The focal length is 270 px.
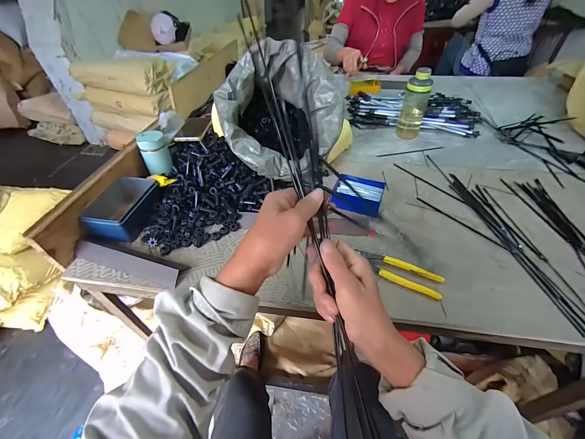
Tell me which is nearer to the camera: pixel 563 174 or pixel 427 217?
pixel 427 217

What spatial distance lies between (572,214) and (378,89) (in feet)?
2.534

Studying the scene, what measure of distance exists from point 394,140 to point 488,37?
1.980 metres

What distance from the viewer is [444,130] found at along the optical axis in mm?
921

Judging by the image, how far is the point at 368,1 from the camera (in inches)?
54.86

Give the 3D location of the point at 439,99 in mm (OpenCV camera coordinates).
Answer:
(572, -467, 1039)

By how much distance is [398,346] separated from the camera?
0.853ft

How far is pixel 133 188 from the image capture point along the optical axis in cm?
66.7

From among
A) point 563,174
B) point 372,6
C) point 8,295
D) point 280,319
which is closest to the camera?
point 563,174

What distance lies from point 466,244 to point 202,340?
518 mm

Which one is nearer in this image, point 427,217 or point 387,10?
point 427,217

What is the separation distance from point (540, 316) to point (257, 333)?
87.4 cm

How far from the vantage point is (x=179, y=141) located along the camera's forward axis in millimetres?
724

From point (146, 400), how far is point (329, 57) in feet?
5.696

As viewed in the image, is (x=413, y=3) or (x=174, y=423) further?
(x=413, y=3)

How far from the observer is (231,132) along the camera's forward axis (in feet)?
2.054

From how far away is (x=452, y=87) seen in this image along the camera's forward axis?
1.197 meters

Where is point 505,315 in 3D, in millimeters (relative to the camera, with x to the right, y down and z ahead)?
(354, 159, 443)

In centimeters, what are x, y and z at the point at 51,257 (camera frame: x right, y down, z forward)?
(-45.8, 7.2, 50.7)

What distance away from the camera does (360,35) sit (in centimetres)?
148.1

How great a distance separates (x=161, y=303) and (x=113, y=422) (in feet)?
0.311

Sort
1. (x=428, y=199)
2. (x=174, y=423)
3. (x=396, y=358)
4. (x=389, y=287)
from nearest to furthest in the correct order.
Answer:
1. (x=174, y=423)
2. (x=396, y=358)
3. (x=389, y=287)
4. (x=428, y=199)

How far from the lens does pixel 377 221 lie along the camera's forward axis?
1.910ft
